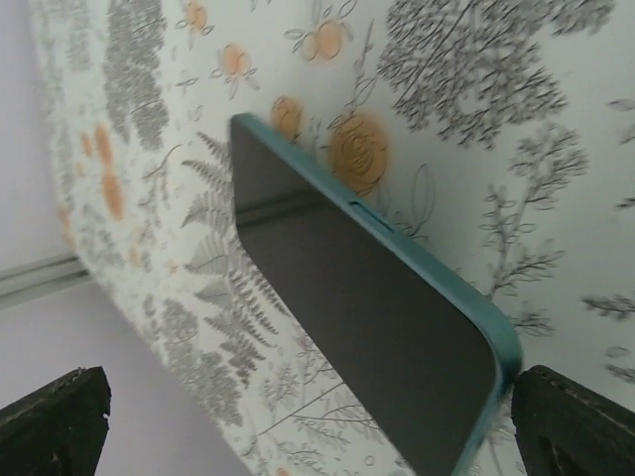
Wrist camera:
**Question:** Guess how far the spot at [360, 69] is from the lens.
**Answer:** It's about 150 millimeters away.

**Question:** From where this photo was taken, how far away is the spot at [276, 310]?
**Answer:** Depth: 224 millimeters.

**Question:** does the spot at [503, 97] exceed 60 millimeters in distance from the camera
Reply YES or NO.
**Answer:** YES

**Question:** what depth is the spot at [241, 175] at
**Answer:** The camera is 187 millimeters from the spot at [241, 175].

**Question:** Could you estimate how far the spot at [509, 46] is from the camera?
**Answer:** 116 millimeters.

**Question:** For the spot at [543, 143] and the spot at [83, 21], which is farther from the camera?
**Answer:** The spot at [83, 21] sits farther back.

